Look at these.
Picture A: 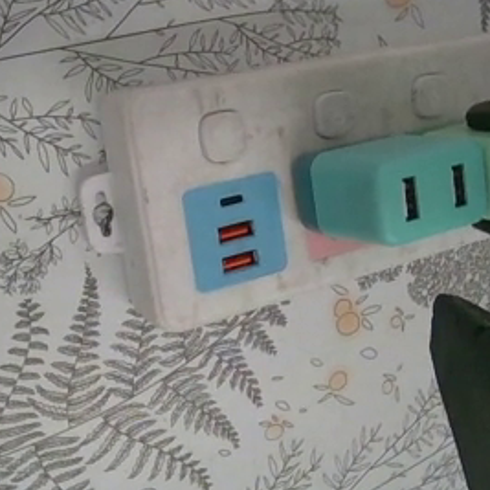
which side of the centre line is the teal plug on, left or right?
Right

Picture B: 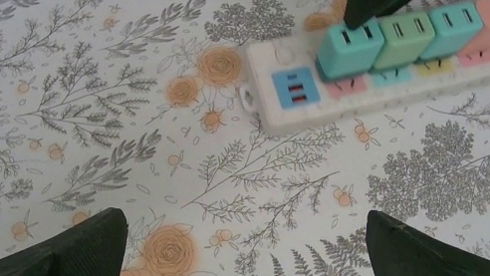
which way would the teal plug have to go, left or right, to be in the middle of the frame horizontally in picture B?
Left

